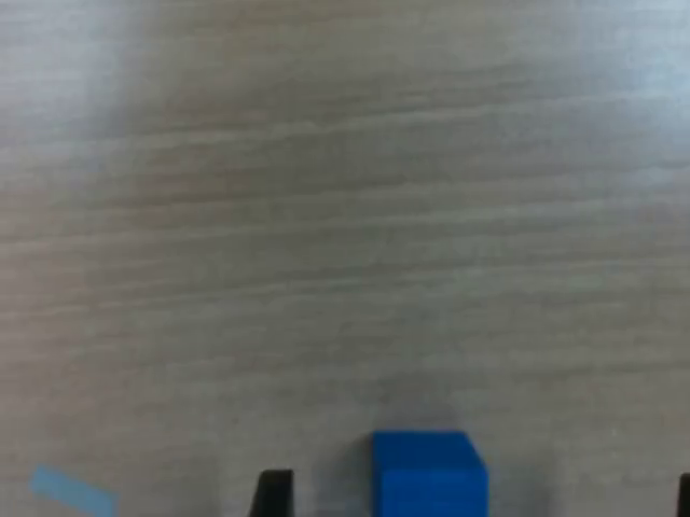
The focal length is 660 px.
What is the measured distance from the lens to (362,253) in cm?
17.3

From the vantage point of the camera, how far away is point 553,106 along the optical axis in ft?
0.56

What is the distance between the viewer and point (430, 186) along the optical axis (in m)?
0.17

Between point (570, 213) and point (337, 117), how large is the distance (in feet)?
0.22

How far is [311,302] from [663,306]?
94 millimetres

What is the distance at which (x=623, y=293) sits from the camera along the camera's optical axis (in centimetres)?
17.7

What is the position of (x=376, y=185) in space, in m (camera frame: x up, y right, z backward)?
(0.019, 0.009, -0.171)

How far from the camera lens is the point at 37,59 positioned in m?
0.17

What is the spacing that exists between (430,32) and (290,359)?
9.2 cm

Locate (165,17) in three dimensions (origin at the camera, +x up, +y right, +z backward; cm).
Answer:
(6.0, -4.4, -16.4)

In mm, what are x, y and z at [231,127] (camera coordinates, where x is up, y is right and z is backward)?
(34, -29, -168)

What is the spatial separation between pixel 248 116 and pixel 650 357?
0.12 metres

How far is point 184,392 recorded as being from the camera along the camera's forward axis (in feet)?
0.58

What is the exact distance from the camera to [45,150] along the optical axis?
0.549 ft

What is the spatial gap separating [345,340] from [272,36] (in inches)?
3.17

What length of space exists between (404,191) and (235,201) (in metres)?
0.04

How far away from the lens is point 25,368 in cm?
17.4

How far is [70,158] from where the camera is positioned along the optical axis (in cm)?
16.8
